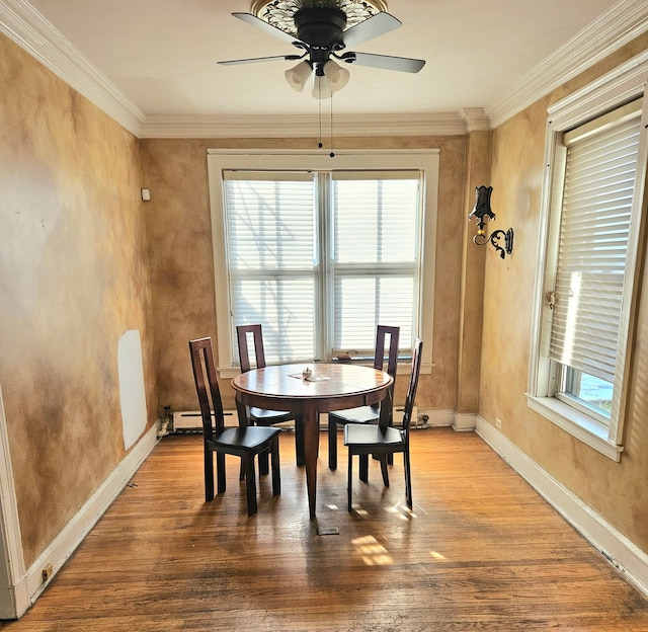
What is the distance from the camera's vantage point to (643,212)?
1957mm

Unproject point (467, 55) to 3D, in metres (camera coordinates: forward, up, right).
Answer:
(2.46, 1.53, 0.84)

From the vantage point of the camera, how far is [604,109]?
2221mm

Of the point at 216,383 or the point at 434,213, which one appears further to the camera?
the point at 434,213

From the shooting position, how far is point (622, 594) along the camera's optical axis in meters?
1.93

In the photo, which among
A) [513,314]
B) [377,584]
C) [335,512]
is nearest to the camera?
[377,584]

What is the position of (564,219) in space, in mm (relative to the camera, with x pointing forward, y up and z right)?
(2639, 610, 1516)

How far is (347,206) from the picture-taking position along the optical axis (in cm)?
376

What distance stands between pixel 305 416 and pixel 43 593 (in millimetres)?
1504

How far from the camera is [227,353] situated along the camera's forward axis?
3.87 metres

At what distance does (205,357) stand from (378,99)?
90.4 inches

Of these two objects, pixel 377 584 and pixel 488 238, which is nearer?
pixel 377 584

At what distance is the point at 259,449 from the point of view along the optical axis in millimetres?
2576

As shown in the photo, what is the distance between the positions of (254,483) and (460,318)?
2336 millimetres

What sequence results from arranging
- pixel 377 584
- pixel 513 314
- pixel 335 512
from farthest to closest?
pixel 513 314, pixel 335 512, pixel 377 584

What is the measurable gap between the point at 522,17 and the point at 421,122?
5.07ft

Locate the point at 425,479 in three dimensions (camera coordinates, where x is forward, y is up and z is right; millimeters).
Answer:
(3000, -1172, 729)

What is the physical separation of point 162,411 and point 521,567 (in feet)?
10.1

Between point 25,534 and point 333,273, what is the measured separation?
9.14ft

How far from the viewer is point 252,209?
12.3 feet

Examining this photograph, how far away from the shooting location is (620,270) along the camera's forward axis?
2.16 metres

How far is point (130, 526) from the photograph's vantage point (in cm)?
251
